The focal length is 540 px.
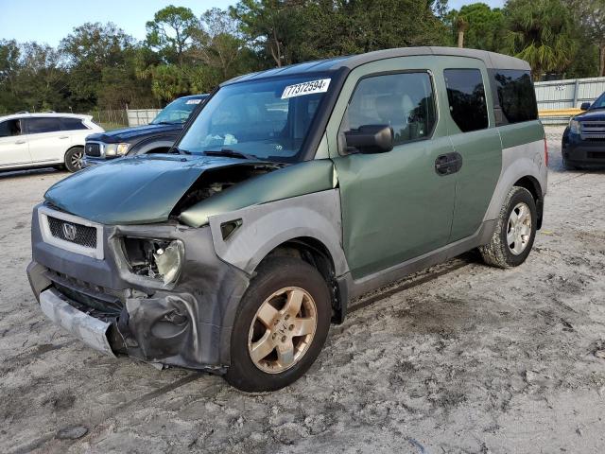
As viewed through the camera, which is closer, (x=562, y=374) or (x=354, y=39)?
(x=562, y=374)

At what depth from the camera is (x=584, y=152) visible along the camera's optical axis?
9.98 metres

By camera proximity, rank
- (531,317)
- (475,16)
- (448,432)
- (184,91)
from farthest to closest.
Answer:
1. (475,16)
2. (184,91)
3. (531,317)
4. (448,432)

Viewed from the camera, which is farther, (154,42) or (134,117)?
(154,42)

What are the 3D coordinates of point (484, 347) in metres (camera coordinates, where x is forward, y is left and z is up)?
(3.59, -1.22, -0.81)

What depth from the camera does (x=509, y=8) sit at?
39.0 meters

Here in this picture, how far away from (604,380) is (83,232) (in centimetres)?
311

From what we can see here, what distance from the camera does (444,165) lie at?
3.99 meters

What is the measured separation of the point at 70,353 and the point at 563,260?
4.52 m

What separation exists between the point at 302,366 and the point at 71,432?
1.31 meters

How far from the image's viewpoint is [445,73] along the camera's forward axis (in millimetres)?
4199

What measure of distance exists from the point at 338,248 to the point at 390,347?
0.83 metres

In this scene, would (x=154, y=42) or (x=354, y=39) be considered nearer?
(x=354, y=39)

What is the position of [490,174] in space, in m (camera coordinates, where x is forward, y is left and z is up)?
(4.48, -1.57, 0.44)

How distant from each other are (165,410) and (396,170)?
2097 millimetres

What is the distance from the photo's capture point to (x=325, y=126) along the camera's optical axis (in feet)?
11.1

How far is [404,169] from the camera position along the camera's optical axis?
3.71 m

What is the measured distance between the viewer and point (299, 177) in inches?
124

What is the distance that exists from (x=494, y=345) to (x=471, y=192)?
4.22 feet

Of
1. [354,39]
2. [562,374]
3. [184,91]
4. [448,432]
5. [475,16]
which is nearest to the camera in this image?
[448,432]

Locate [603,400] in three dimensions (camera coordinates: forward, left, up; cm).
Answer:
(292, -164, -95)

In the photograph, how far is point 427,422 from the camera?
2.81 meters

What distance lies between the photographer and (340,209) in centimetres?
333
